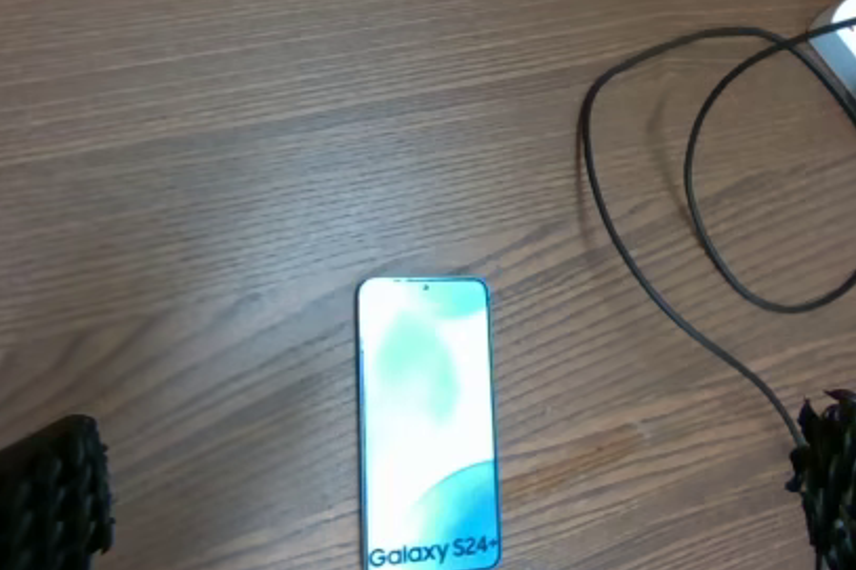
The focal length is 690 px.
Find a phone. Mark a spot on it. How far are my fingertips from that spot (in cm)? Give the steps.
Where the fingertips would meet: at (430, 453), depth: about 9.5 cm
Phone: at (423, 316), depth: about 38.0 cm
Ahead = object depth - fingertip depth = 38.0 - 9.5 = 28.5 cm
Right of the fingertips: about -0.7 cm
Down from the fingertips: about 2.5 cm
Total distance = sqrt(ahead^2 + right^2 + down^2) = sqrt(28.5^2 + (-0.7)^2 + 2.5^2) = 28.6 cm
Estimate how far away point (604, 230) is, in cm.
43.3
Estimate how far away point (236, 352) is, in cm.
35.7
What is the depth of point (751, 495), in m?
0.430
